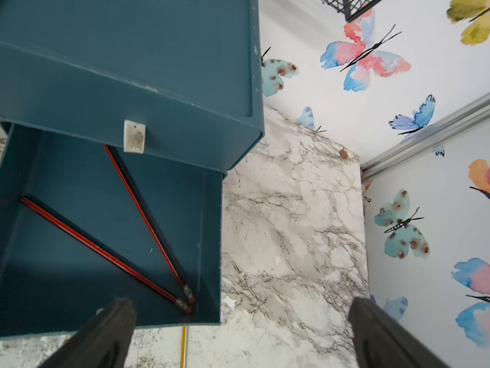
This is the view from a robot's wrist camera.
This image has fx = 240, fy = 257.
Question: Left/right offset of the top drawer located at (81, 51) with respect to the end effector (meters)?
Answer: left: 0.093 m

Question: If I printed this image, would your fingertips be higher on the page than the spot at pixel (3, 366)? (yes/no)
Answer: yes

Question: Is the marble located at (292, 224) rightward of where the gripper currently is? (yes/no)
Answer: yes

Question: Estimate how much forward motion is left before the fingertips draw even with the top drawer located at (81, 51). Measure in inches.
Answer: about 3.7 in

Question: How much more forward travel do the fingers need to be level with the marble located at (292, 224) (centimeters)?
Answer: about 30.3 cm

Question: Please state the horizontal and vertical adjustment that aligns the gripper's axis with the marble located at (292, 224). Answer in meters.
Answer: right: 0.107 m; down: 0.181 m

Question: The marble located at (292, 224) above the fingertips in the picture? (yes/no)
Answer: yes

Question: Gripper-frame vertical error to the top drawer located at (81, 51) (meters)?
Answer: up: 0.089 m

